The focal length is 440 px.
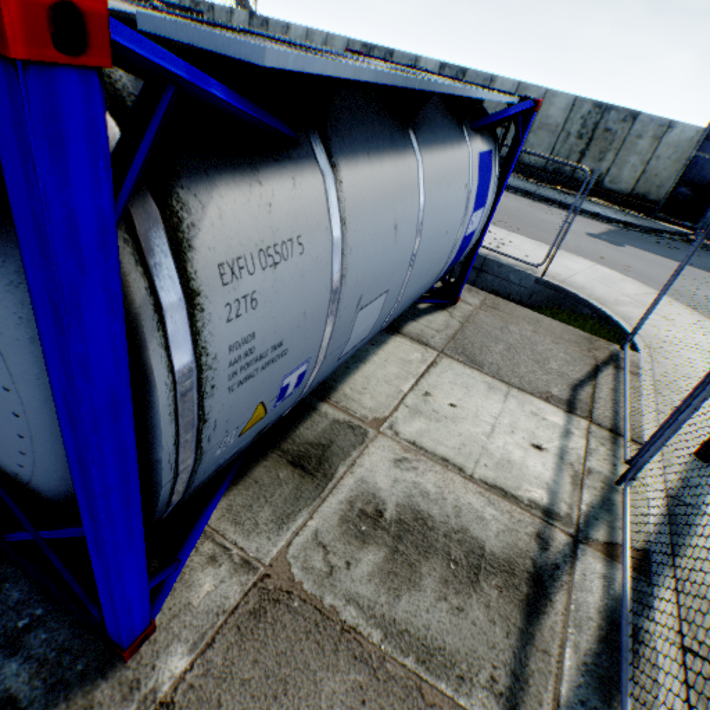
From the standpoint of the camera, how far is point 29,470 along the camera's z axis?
6.88 ft

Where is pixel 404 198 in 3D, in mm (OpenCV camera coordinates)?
(381, -1225, 3647)

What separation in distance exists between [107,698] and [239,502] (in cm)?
148

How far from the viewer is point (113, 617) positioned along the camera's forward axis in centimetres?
218

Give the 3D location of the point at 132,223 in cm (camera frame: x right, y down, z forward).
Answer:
(-78, -45, 155)

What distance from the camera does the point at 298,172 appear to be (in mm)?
2417

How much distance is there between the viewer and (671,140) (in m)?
18.9

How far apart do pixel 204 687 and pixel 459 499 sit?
256cm

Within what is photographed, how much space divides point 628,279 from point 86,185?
42.3 ft

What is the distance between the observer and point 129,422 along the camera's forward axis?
161cm

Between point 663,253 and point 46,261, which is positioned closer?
point 46,261

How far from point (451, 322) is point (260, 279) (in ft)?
17.7

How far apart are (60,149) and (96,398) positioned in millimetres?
751

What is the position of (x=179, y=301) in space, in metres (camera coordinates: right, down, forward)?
(-0.70, -0.21, 1.75)

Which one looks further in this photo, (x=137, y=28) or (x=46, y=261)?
(x=137, y=28)

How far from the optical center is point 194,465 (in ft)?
7.44

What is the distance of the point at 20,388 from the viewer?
1.76 metres

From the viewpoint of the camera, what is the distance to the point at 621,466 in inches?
201

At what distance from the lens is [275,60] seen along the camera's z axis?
5.76 feet

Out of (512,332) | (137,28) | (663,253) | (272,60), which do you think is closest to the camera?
(272,60)

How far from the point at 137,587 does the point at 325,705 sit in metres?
1.32

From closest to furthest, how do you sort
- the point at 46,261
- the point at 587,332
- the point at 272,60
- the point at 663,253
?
the point at 46,261 < the point at 272,60 < the point at 587,332 < the point at 663,253

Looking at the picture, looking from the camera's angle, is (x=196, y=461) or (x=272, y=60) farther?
(x=196, y=461)
